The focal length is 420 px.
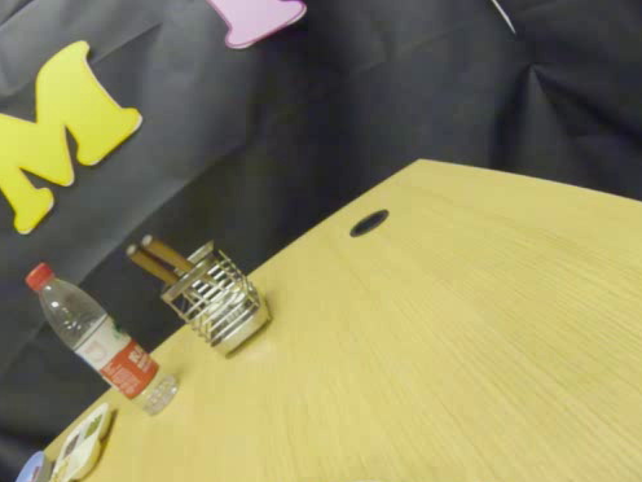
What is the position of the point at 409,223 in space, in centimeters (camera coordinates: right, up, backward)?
(9.6, 2.3, -45.2)

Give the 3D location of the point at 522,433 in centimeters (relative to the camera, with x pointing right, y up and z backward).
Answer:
(8.9, -10.0, -15.5)

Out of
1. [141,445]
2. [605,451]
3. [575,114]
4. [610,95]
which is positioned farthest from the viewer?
[575,114]

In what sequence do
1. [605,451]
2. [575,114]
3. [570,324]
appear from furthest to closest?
1. [575,114]
2. [570,324]
3. [605,451]

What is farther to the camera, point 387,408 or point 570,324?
point 387,408

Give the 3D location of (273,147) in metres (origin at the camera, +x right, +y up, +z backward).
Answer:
(-0.097, 0.207, -0.783)

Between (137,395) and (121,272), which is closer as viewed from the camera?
(137,395)

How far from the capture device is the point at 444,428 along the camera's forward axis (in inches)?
7.39

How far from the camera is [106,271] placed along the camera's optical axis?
78.1 cm

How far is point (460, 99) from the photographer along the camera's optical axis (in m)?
0.768

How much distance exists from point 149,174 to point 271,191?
251 mm

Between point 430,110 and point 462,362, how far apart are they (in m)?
0.688

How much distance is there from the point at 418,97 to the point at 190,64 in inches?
18.04

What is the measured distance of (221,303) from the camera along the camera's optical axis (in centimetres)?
44.6

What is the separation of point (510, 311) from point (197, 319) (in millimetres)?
332

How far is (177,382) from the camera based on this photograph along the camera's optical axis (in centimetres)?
48.4

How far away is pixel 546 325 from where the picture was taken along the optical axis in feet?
0.669

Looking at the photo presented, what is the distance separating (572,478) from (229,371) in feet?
1.171

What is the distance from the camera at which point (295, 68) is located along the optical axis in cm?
74.9

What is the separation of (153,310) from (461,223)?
674 millimetres

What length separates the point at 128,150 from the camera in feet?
2.451

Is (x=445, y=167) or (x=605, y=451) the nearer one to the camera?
(x=605, y=451)

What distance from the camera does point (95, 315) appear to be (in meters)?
0.431
